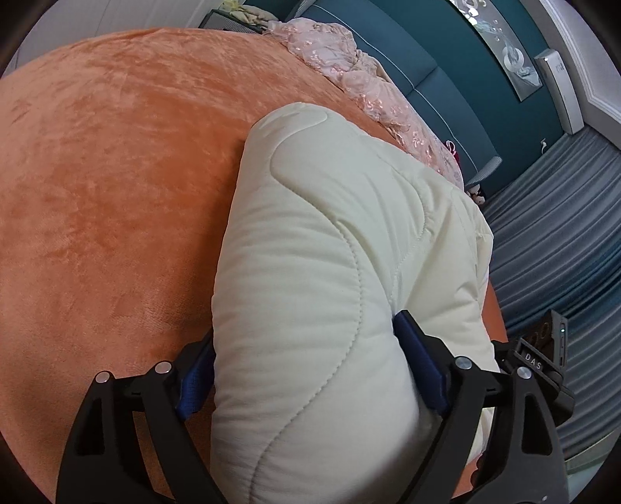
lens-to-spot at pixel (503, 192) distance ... 66 inches
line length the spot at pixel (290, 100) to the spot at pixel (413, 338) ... 17 inches
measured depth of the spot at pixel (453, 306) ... 5 inches
